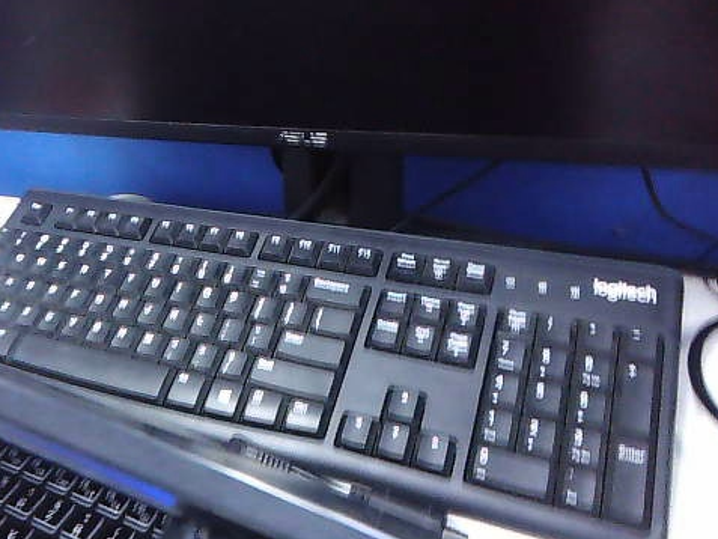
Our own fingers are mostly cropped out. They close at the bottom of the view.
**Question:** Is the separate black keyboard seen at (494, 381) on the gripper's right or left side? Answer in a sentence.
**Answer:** The separate black keyboard seen at (494, 381) lies to the gripper's right.

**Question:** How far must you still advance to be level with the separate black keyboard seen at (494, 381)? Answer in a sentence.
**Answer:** Only counting the approach direction, the separate black keyboard seen at (494, 381) is forward of the fingertip plane by 19.6 cm.

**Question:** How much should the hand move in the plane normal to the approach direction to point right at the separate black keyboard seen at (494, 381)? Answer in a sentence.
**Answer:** To center the separate black keyboard seen at (494, 381) on the tool axis, the gripper moves 12.1 cm to the right and 15.1 cm down.

